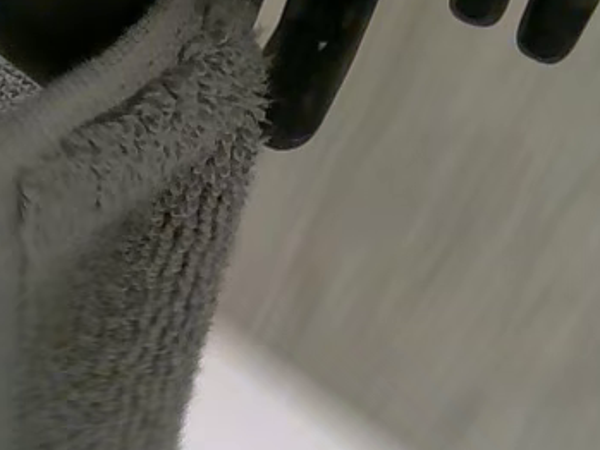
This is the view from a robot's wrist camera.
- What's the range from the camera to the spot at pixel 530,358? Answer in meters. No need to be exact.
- 0.56 meters.
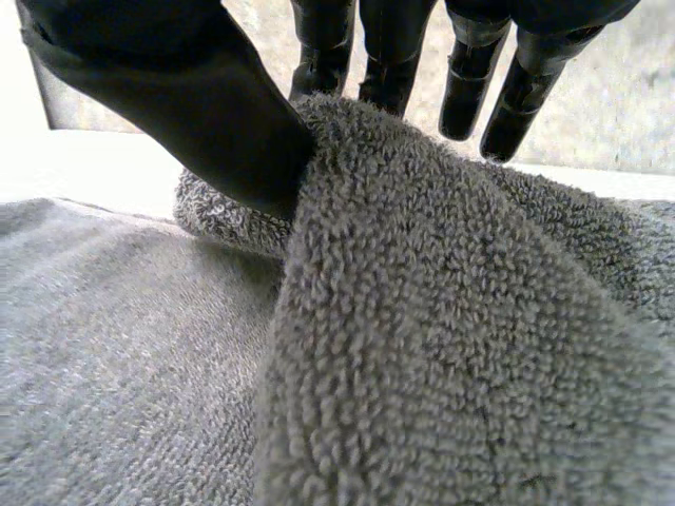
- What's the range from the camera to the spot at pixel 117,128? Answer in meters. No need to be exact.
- 0.77 meters.
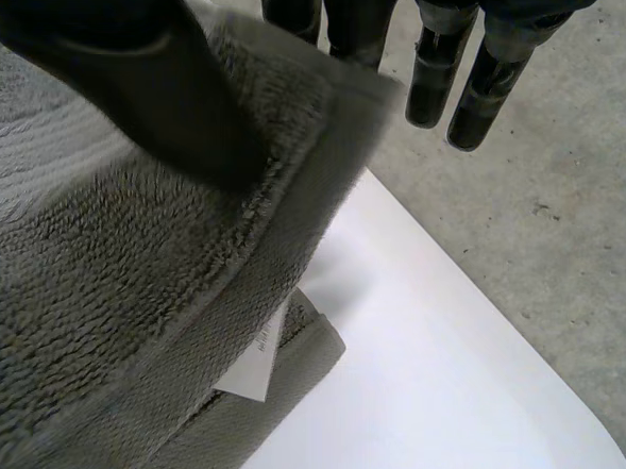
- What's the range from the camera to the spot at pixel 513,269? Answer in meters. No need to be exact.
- 0.47 meters.
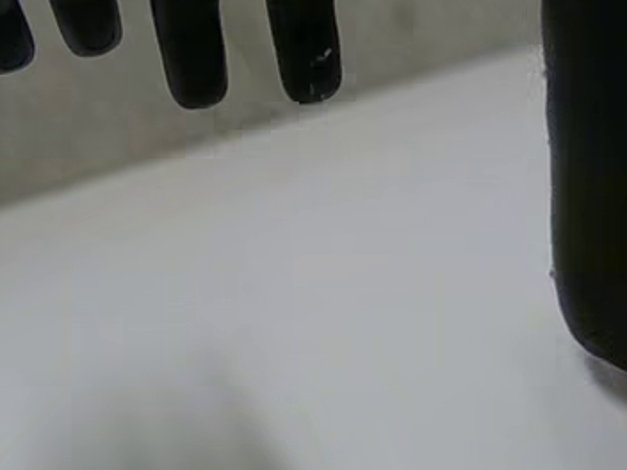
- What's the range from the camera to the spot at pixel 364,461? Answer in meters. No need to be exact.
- 0.26 meters.
